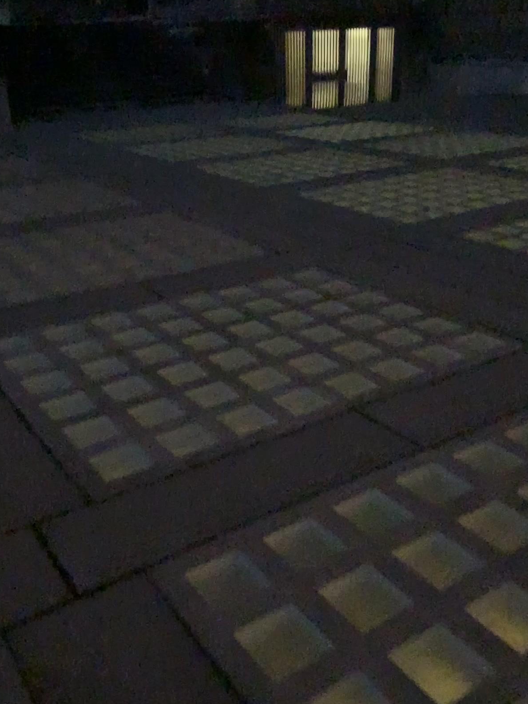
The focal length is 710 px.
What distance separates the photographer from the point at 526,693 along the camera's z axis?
1.60 metres

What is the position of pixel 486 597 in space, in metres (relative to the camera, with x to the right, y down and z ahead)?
(0.60, 0.66, 1.89)

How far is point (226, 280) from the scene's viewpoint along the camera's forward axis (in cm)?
448

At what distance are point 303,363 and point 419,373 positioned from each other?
537mm

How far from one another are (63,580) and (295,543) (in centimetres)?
68

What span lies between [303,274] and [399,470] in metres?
2.30

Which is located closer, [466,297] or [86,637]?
[86,637]

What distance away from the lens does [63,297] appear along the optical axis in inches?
167

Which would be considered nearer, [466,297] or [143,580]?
[143,580]

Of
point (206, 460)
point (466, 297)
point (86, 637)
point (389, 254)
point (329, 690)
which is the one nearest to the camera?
point (329, 690)

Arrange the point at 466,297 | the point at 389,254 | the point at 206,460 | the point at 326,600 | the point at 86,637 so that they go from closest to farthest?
the point at 86,637
the point at 326,600
the point at 206,460
the point at 466,297
the point at 389,254

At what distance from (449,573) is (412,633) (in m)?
0.27

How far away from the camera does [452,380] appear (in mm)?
3136

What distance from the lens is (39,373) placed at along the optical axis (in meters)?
3.25

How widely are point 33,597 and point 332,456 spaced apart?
1136 mm

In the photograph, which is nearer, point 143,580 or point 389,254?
point 143,580

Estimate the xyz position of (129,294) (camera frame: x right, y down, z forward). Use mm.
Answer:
(-809, -349, 4278)

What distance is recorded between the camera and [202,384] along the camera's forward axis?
10.4ft

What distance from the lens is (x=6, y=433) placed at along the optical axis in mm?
2754

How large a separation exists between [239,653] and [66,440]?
1258mm

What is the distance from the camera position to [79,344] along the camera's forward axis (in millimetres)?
3577

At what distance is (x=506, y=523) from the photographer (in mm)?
2175

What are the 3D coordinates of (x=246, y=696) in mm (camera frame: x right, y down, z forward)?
(-40, 787, 1598)
